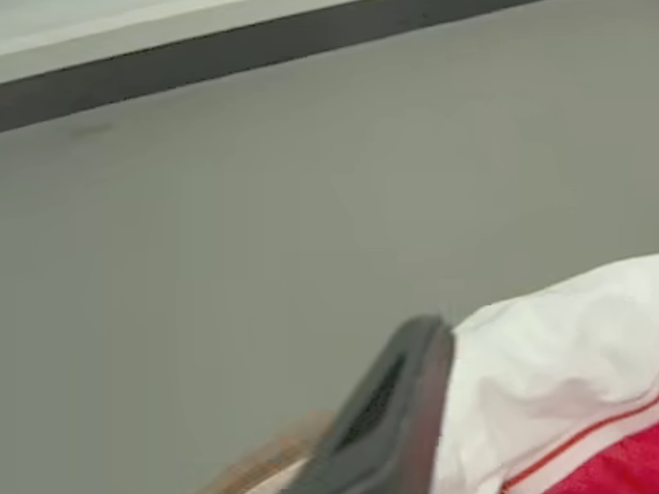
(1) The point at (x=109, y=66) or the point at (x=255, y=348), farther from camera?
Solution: the point at (x=109, y=66)
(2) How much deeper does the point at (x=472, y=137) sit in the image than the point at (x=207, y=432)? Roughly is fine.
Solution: 11 centimetres
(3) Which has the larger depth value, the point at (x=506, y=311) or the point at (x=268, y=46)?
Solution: the point at (x=268, y=46)
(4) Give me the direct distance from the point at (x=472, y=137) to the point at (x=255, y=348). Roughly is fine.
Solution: 23 centimetres
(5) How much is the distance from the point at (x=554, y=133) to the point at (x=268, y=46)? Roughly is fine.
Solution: 24 centimetres
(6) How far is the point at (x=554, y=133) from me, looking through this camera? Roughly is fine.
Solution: 61 centimetres
